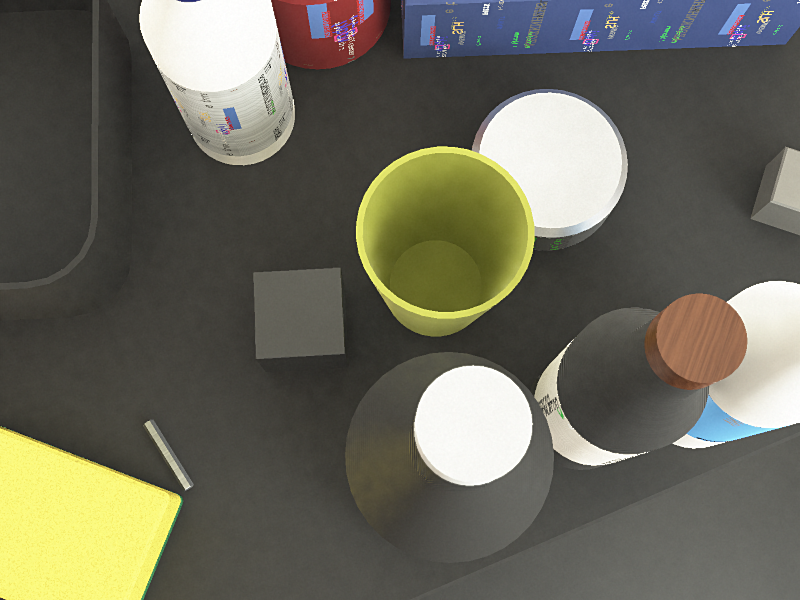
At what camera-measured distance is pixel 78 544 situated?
1.700 ft

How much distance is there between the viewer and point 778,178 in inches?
22.36

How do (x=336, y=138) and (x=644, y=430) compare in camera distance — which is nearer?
(x=644, y=430)

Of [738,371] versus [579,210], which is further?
[579,210]

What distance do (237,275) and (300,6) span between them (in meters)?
0.151

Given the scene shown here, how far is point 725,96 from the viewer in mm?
613

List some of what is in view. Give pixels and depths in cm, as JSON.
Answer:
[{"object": "bottle", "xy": [459, 447], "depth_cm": 26.9}]

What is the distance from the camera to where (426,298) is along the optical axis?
22.91 inches

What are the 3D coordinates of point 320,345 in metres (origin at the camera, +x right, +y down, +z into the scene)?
(-0.040, 0.023, 0.534)

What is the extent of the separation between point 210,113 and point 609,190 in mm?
213

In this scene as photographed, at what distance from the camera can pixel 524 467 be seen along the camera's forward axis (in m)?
0.350

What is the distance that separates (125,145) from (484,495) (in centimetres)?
34.5

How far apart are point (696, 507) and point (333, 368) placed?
0.980 metres

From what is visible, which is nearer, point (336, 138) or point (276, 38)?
point (276, 38)

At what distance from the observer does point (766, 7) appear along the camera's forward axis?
0.574 m

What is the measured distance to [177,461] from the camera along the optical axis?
562 mm

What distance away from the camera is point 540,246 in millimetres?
580

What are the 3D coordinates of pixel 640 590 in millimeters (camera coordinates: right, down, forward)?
(319, 385, 1397)
